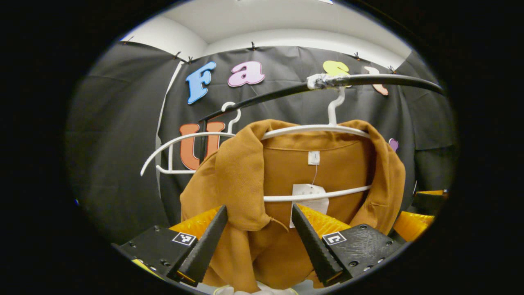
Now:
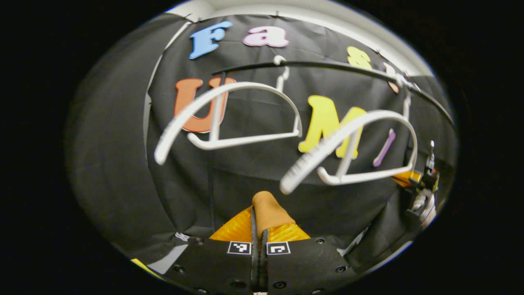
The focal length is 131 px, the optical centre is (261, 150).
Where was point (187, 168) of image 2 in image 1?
hidden
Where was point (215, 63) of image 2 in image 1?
[207, 108]
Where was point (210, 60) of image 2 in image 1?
[203, 105]
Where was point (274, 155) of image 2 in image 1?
hidden
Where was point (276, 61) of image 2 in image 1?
[224, 108]
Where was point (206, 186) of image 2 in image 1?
hidden
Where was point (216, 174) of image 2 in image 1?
hidden
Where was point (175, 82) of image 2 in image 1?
[179, 126]
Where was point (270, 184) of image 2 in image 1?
hidden
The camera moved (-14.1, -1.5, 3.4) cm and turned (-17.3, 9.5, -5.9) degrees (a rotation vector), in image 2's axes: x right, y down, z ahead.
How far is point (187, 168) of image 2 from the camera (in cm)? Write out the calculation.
In image 1: hidden, so can't triangulate
Depth by eye ~ 57.6 cm
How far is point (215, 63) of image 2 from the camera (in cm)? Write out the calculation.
In image 1: (207, 108)
Lens distortion: too large to triangulate
Depth by eye ~ 45.1 cm
